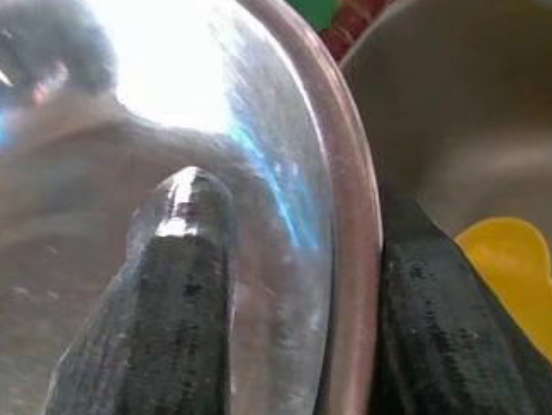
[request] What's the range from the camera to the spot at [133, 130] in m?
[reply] I'd say 0.165 m.
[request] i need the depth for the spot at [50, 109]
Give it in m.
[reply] About 0.178 m from the camera.
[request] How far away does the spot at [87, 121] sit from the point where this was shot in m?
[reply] 0.174 m or so.
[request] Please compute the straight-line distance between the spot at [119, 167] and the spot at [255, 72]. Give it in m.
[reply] They're about 0.056 m apart.
